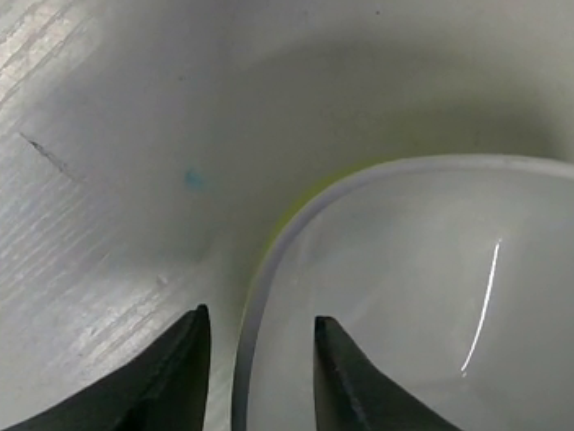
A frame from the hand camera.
Input: What depth does the camera see the spot at (326,387) at, in m? Format: JSON
Output: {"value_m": 0.096}
Input: what is distance between the spot at (415,317) and the spot at (220,190)
Use m. Format: JSON
Output: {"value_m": 0.069}
Input: Which is at less depth: the spot at (415,317) or the spot at (357,381)? Format: JSON
Output: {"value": "spot at (357,381)"}
Input: Judging from the image, how far is the spot at (61,43) from the spot at (326,387), in m? Format: JSON
Output: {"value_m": 0.098}
